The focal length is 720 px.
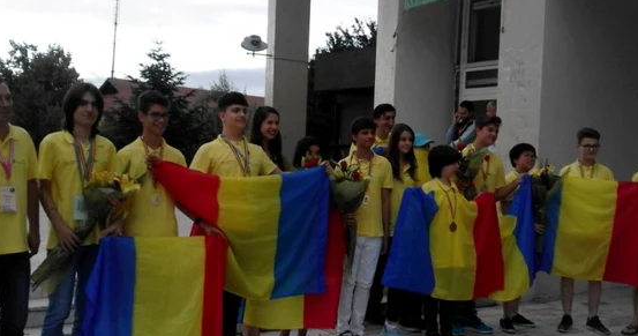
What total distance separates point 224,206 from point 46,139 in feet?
4.03

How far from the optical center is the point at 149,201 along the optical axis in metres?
4.65

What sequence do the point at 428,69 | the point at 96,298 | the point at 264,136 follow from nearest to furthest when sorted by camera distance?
the point at 96,298 < the point at 264,136 < the point at 428,69

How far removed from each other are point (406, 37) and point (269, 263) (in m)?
5.76

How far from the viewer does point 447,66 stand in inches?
413

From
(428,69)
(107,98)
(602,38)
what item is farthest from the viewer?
(107,98)

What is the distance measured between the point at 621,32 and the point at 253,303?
5682 mm

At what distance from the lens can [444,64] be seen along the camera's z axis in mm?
10459

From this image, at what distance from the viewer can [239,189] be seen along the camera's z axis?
197 inches

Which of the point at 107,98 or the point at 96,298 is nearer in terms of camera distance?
the point at 96,298

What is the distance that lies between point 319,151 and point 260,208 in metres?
1.00

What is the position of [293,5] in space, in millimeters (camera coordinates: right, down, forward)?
(-590, -3787, 16872)

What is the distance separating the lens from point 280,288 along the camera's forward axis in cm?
528

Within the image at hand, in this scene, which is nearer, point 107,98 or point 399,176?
point 399,176

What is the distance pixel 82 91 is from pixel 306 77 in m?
13.4

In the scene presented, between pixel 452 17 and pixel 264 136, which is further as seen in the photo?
pixel 452 17

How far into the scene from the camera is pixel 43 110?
1322 inches

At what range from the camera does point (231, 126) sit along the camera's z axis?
511 centimetres

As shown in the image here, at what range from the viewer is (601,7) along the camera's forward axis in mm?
8258

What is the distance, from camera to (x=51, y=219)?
4.40m

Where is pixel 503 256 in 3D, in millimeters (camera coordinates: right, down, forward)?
(1653, 795, 6455)

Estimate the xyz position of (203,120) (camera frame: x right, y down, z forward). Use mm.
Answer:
(-3779, -1549, 23753)

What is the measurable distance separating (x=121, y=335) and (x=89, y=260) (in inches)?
20.5
